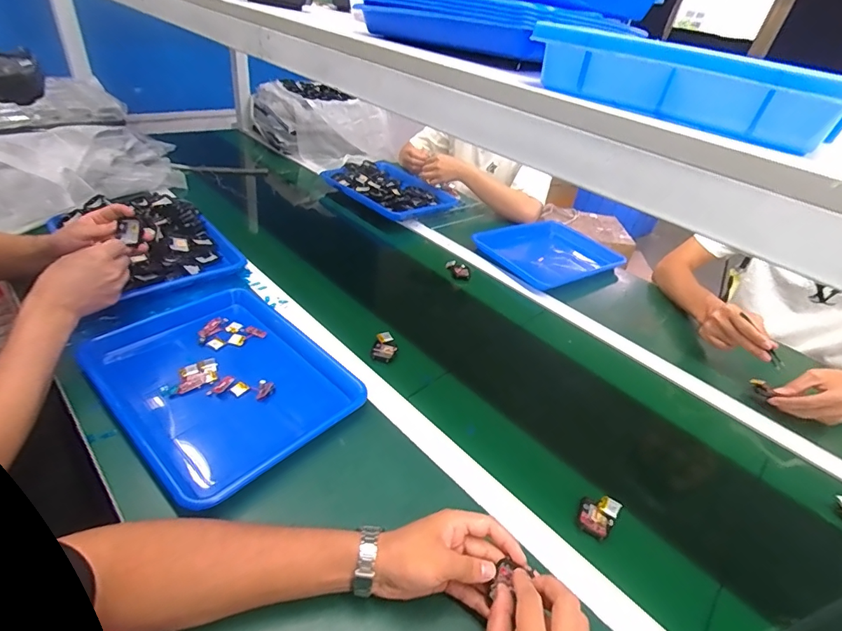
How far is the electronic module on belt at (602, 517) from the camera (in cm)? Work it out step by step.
Endpoints: (607, 495), (588, 533)
True span ≈ 5.1 cm
Span in the image = √((607 - 588)² + (533 - 495)²) = 42 px
Focal length ≈ 430 px
Depth = focal length × true span / span in the image = 430 × 5.1 / 42 = 52.2 cm
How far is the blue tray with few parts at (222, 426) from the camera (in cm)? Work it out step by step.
Endpoints: (136, 451), (306, 335)
True span ≈ 28.7 cm
Span in the image = √((306 - 136)² + (451 - 335)²) = 206 px
Depth = focal length × true span / span in the image = 430 × 28.7 / 206 = 59.9 cm
